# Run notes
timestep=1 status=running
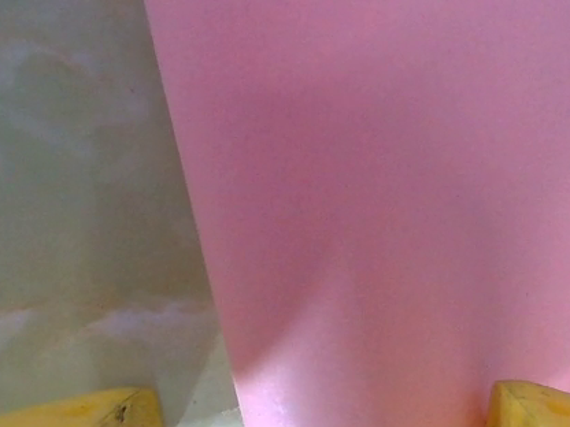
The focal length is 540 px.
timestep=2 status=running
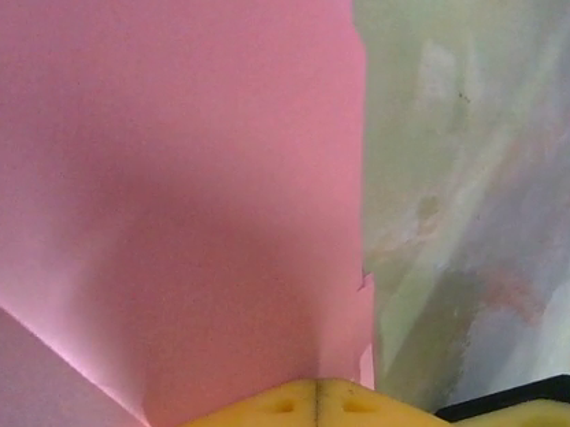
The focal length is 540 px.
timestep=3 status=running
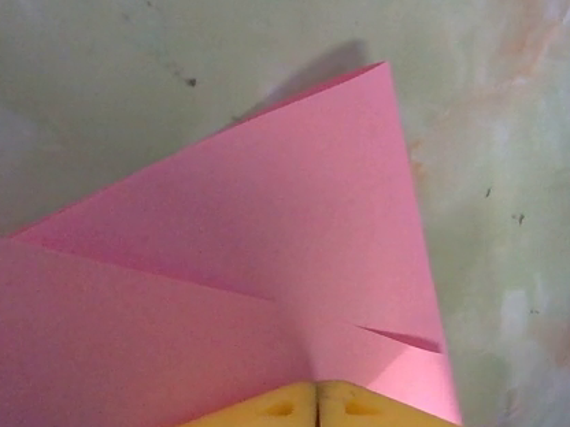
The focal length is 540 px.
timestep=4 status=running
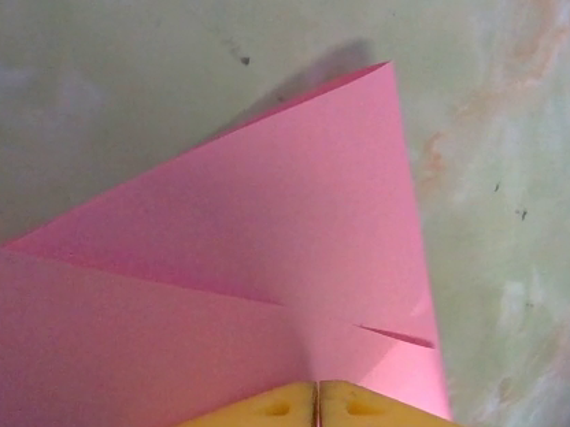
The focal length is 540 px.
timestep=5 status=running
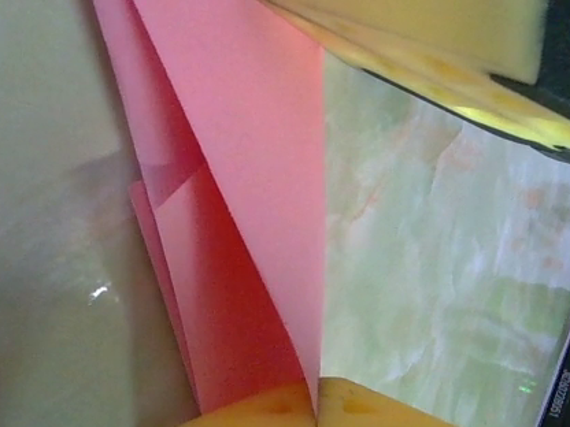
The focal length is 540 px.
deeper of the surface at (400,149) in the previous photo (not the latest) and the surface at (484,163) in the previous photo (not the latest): the surface at (484,163) in the previous photo (not the latest)
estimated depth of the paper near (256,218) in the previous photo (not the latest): 7.9 centimetres
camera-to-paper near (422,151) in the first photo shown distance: 8.6 centimetres
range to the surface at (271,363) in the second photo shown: 8.7 centimetres
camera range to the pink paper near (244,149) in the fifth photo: 7.5 centimetres
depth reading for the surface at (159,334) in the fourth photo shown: 7.2 centimetres
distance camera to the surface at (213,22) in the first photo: 7.7 centimetres
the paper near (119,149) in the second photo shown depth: 6.1 centimetres
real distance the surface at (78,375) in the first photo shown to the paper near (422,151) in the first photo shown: 6.7 centimetres
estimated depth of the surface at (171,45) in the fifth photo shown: 6.6 centimetres
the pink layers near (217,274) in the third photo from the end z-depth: 7.6 centimetres
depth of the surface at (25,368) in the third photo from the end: 6.3 centimetres
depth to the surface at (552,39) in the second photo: 12.5 centimetres
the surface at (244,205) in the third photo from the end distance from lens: 7.7 centimetres
